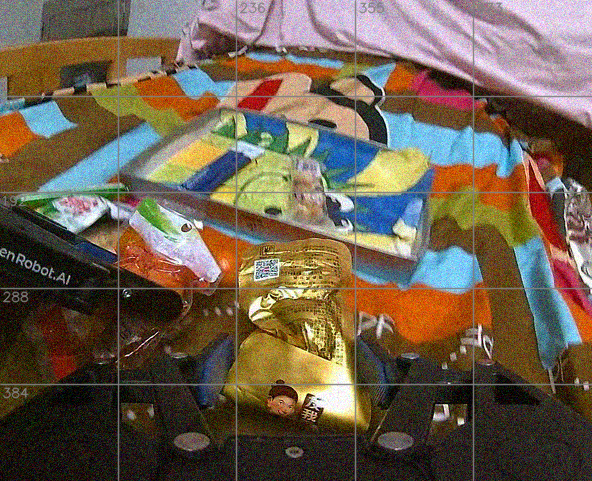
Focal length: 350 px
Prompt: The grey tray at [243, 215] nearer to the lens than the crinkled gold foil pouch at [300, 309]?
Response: Nope

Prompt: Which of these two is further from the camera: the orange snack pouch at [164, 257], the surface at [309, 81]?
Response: The surface at [309, 81]

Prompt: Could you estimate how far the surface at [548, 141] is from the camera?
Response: 20.6 in

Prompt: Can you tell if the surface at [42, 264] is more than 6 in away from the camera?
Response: Nope

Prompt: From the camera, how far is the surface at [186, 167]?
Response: 17.3 in

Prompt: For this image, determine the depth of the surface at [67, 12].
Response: 50.6 in

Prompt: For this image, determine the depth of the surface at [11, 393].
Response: 5.2 in

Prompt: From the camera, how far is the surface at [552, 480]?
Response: 1.3 in

